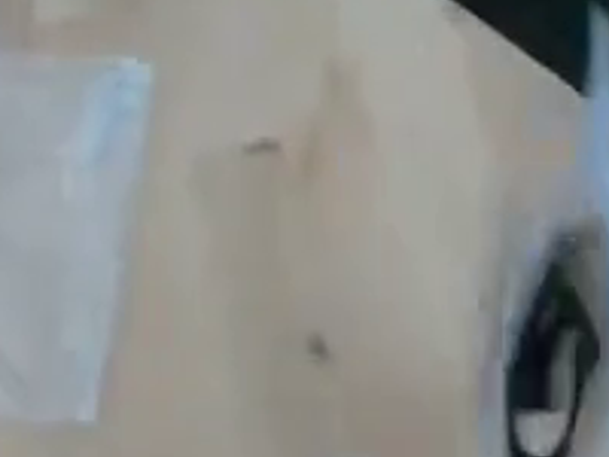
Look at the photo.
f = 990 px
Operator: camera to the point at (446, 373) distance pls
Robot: 14.9 inches
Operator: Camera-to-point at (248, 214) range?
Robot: 16.2 inches
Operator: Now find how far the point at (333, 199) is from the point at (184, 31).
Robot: 4.2 inches
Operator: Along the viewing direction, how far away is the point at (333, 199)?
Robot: 16.4 inches
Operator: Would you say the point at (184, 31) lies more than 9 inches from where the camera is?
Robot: Yep
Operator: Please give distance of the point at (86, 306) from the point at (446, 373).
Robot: 5.5 inches
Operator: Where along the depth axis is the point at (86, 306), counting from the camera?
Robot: 15.4 inches
